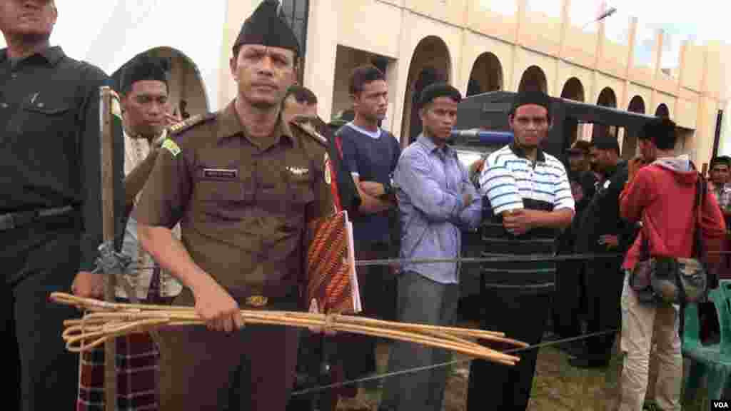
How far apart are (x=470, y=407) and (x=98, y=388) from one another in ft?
6.57

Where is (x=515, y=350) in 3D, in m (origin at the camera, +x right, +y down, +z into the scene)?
(0.72, 0.70, 3.31)

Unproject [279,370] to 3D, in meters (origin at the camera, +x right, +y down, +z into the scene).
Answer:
(-0.28, 0.53, 2.22)

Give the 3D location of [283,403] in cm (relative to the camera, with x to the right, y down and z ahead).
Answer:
(-27, 64, 224)

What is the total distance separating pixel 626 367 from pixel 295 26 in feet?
30.7

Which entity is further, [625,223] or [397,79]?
[397,79]

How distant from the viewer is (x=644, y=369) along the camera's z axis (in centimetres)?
407

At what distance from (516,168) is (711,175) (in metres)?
5.24

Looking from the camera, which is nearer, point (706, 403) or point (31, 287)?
point (31, 287)

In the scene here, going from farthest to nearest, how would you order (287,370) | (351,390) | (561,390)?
(561,390)
(351,390)
(287,370)

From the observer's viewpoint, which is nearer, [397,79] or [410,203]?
[410,203]

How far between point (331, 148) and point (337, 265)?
0.84 meters

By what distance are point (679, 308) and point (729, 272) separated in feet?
6.78

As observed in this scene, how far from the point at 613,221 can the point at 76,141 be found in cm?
410

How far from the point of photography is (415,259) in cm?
329

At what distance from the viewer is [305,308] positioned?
2.30 meters

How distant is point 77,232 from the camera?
7.82 ft

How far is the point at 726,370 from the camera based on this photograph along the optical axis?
4.33m

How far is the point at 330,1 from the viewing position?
12125 millimetres

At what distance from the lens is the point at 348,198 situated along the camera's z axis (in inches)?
128

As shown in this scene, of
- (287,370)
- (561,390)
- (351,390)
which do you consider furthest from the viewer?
(561,390)

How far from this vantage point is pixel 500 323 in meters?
3.58

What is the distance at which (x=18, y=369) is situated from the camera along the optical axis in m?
2.42
